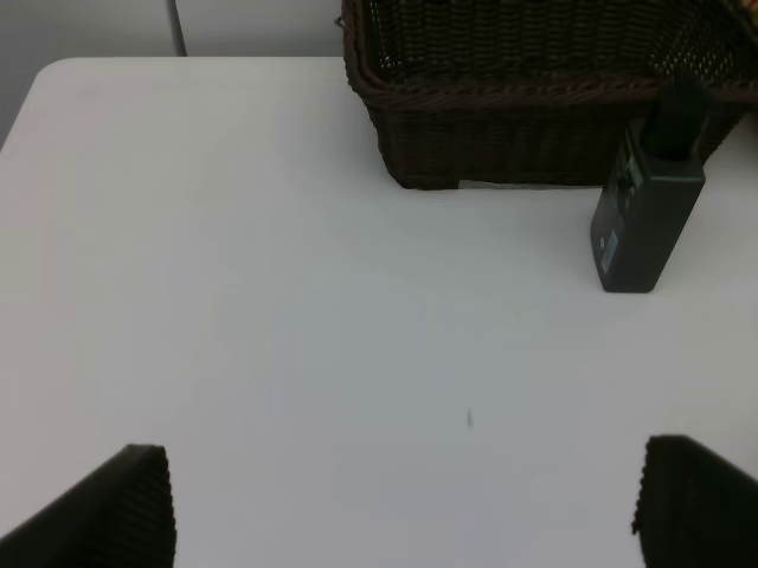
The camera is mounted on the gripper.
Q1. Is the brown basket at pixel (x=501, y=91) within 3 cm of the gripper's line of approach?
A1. no

